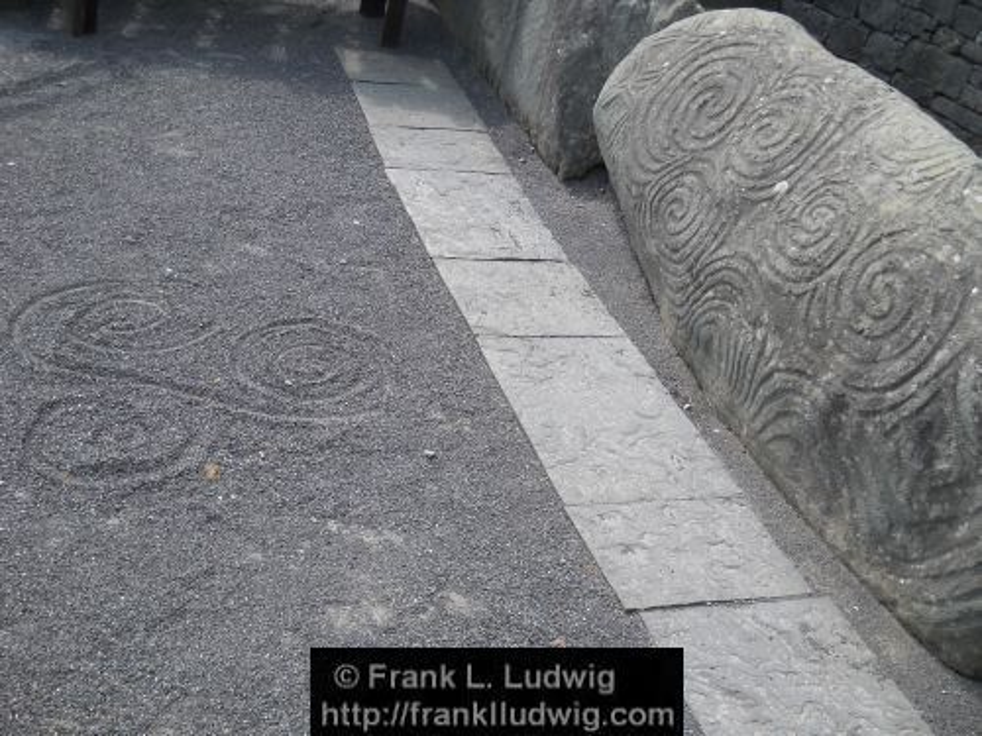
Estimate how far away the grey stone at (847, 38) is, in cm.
655.1
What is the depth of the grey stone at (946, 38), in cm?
590.6
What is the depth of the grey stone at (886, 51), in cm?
629.3
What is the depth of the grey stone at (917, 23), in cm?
607.8
